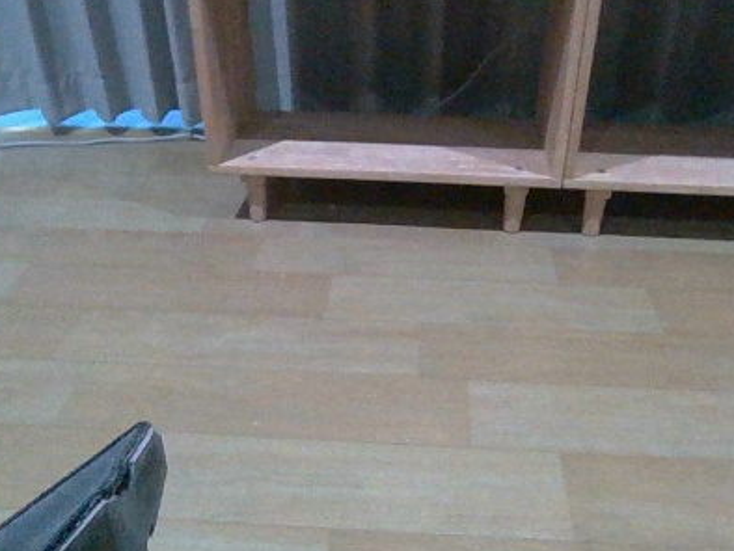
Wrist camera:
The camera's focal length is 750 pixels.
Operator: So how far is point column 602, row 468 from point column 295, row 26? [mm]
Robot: roughly 1080 mm
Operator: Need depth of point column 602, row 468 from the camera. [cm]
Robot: roughly 81.2 cm
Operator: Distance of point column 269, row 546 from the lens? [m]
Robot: roughly 0.725 m
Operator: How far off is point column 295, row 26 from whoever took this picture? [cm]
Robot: roughly 151.4 cm
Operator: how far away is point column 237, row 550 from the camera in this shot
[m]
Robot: roughly 0.721 m
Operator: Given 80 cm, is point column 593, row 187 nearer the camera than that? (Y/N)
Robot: N
